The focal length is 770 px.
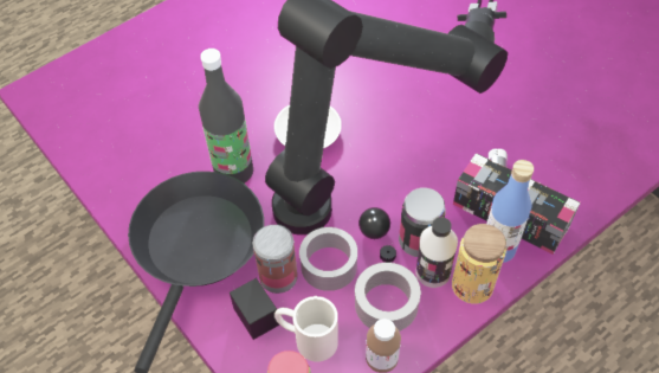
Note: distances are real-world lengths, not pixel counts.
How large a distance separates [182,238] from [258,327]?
24.4 cm

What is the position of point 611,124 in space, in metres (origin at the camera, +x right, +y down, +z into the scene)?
(0.543, -0.118, 1.517)

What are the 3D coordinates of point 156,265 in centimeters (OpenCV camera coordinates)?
(-30.4, 13.9, 134.7)

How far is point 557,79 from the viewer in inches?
62.53

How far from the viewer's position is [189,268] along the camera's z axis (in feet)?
4.406

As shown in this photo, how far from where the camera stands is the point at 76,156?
1.499 meters

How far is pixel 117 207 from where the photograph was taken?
1426 mm

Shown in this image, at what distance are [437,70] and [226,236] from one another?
1.531 ft

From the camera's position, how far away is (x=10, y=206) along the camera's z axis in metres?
2.500

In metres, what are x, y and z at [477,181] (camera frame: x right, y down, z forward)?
(0.256, -0.008, 1.349)

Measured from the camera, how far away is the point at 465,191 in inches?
53.69

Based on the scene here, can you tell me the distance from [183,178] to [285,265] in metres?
0.296

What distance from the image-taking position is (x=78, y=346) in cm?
220.5

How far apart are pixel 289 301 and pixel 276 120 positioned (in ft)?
1.251

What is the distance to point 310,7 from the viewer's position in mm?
1080

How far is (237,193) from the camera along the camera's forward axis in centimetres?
141.0

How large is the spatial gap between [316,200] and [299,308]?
209 mm
